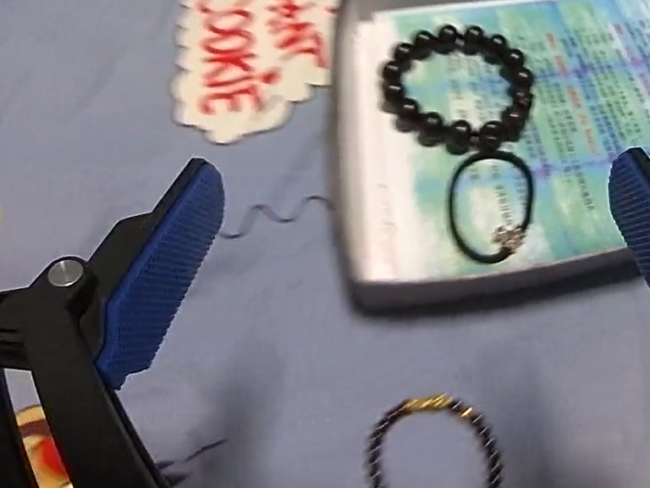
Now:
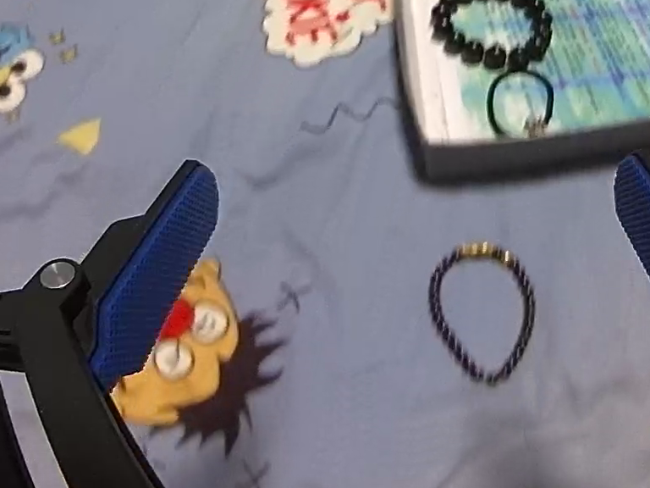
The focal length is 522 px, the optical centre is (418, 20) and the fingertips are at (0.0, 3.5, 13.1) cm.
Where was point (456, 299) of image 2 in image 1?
[402, 466]
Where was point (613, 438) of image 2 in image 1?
out of view
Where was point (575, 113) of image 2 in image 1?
[561, 213]
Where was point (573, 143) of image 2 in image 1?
[558, 270]
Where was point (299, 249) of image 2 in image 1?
[209, 392]
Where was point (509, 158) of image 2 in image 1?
[472, 290]
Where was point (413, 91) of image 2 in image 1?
[352, 183]
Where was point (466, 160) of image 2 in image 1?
[416, 292]
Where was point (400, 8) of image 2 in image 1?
[341, 65]
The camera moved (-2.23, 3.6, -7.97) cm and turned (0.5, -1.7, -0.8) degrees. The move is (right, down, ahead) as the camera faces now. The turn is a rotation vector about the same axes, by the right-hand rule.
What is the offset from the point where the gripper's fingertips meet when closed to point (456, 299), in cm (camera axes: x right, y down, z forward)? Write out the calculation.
In image 1: (402, 466)
Lens distortion: too large to triangulate
Estimated depth ~ 22.1 cm
Right of the camera ~ 1.8 cm
Down from the camera ~ 13.2 cm
Offset = (right, down, depth) - fingertips = (1.8, 13.2, 22.1) - (0.0, 3.5, 13.1) = (1.8, 9.7, 9.0) cm
Between the fingers? no
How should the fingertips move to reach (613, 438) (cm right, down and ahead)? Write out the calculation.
In image 1: out of view, so can't triangulate
Estimated depth ~ 15.8 cm
Right of the camera ~ 8.3 cm
Down from the camera ~ 17.9 cm
Offset = (right, down, depth) - fingertips = (8.3, 17.9, 15.8) - (0.0, 3.5, 13.1) = (8.3, 14.4, 2.7) cm
Between the fingers? no
